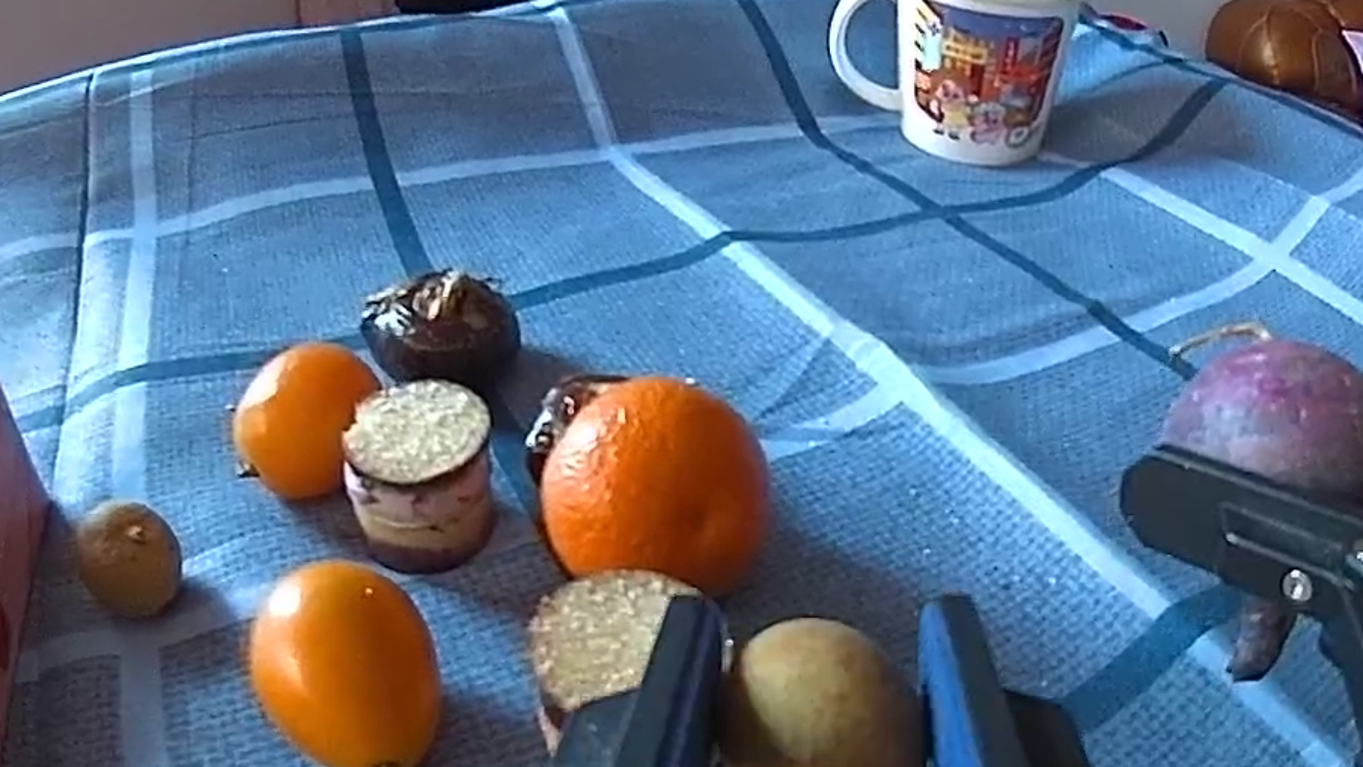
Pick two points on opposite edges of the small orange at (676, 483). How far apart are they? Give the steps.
Physical size ≈ 4.4 cm
Opposite edges: (546, 465), (767, 497)
Size in the image = √((767 − 546)² + (497 − 465)²) = 223 px
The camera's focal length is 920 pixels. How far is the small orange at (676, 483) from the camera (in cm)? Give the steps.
Distance = focal length × physical size / size in the image = 920 × 4.4 / 223 = 18.2 cm
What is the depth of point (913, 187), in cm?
40.5
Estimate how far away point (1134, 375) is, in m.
0.29
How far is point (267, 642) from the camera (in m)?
0.13
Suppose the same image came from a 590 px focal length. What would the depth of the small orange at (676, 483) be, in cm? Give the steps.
Distance = focal length × physical size / size in the image = 590 × 4.4 / 223 = 11.6 cm
